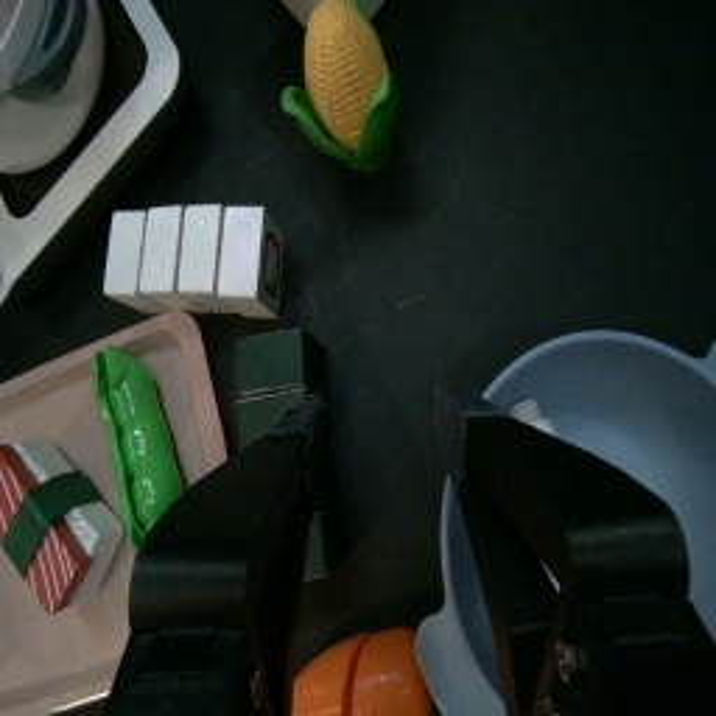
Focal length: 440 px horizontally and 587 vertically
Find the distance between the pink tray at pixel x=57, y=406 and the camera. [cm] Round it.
It's 27 centimetres away.
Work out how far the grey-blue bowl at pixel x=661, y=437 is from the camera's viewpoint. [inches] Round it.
The camera is 7 inches from the grey-blue bowl at pixel x=661, y=437.
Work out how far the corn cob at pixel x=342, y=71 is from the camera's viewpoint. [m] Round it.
0.19 metres.
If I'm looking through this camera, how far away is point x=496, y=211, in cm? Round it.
Around 22 centimetres.
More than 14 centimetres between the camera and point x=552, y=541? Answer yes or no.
No.
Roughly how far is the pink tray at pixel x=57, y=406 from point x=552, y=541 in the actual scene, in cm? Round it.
approx 29 centimetres
